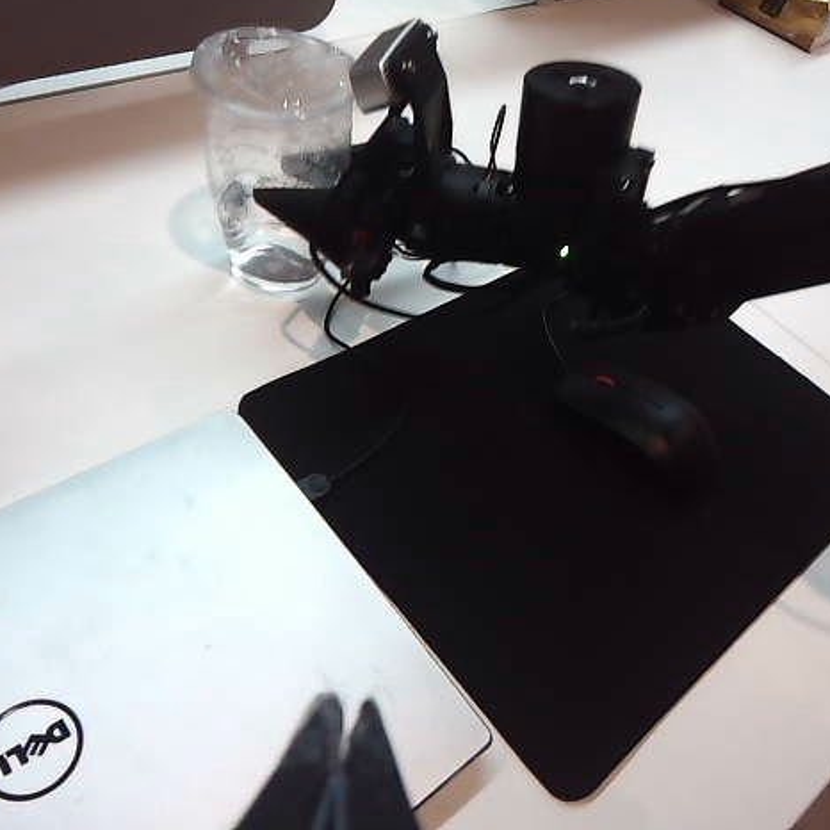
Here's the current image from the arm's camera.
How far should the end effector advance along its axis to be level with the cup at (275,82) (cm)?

41.1 cm

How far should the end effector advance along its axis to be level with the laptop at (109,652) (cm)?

20.1 cm

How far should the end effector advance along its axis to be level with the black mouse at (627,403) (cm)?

38.6 cm

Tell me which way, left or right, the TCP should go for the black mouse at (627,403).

right

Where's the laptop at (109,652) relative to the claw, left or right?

left

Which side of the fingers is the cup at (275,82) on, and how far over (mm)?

78 mm to the left

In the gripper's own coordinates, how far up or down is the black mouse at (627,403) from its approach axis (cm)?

16.8 cm down

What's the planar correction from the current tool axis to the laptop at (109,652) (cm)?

13.6 cm to the left, 19.7 cm down

